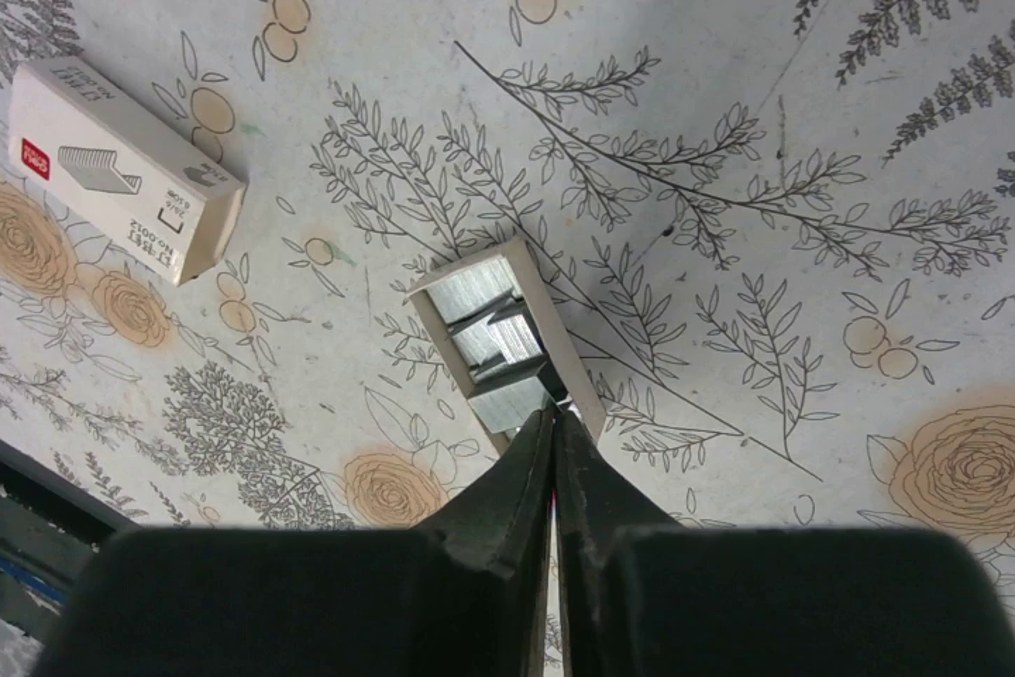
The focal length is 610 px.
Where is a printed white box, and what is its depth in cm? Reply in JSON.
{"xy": [92, 147], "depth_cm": 15.0}
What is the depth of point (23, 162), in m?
0.159
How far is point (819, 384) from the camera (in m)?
0.148
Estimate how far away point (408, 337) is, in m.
0.174
